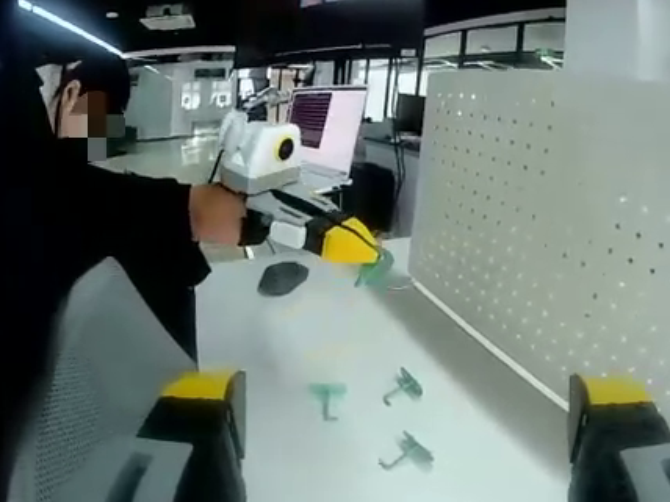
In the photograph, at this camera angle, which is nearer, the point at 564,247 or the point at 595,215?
the point at 595,215

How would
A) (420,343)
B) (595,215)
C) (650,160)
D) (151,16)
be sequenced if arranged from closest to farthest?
1. (650,160)
2. (595,215)
3. (420,343)
4. (151,16)

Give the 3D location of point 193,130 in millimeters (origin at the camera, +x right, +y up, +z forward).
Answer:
(-2593, 2021, 5212)

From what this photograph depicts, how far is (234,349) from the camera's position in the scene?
424 millimetres

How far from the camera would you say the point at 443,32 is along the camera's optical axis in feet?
13.545

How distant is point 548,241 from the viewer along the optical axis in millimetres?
304

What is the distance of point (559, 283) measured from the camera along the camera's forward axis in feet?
0.974

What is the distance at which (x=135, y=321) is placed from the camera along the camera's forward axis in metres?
0.297

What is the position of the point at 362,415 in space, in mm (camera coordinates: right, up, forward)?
(23, -180, 331)

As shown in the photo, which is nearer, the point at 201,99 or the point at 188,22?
the point at 188,22

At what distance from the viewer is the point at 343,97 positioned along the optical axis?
791 millimetres

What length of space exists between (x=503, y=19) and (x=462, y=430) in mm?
4452

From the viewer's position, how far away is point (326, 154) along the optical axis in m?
0.840

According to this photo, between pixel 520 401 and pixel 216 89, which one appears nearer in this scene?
pixel 520 401

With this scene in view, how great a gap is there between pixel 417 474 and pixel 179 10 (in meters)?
5.754

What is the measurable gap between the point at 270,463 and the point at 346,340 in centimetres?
21.6

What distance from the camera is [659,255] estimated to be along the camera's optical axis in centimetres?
18.1

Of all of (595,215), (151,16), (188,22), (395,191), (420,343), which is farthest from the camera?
(188,22)

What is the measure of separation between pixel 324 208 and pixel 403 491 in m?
0.281

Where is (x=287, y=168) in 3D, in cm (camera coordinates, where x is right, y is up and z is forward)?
(-4.9, 8.0, 31.9)

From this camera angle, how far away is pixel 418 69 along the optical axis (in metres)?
4.774

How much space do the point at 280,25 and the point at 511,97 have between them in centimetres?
68.5

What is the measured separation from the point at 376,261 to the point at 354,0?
638mm
